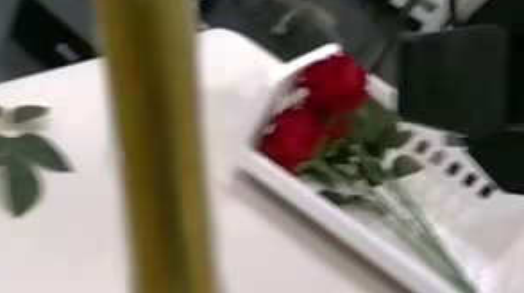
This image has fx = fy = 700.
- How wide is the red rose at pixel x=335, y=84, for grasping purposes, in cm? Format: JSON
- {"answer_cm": 7.3}
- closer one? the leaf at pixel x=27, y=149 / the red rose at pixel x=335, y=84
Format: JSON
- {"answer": "leaf"}
